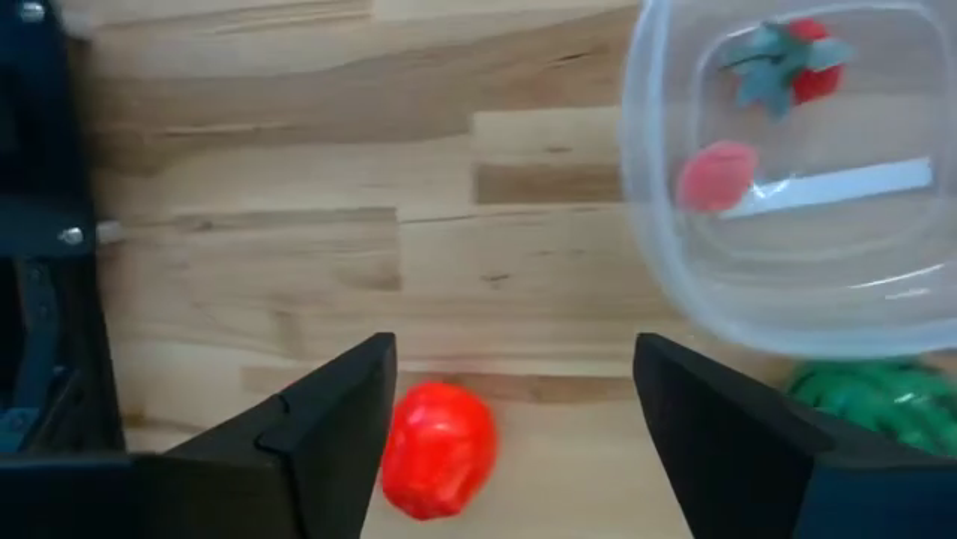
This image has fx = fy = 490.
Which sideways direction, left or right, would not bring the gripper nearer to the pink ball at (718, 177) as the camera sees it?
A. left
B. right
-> A.
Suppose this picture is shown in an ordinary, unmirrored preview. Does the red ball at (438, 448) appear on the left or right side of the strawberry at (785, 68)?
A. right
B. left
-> B.
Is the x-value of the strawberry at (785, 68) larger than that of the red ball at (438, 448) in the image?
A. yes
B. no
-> A.
